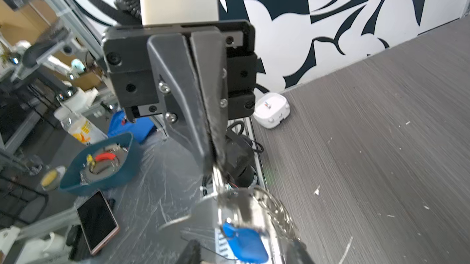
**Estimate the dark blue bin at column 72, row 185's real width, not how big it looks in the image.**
about 0.255 m

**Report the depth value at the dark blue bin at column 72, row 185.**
about 0.681 m

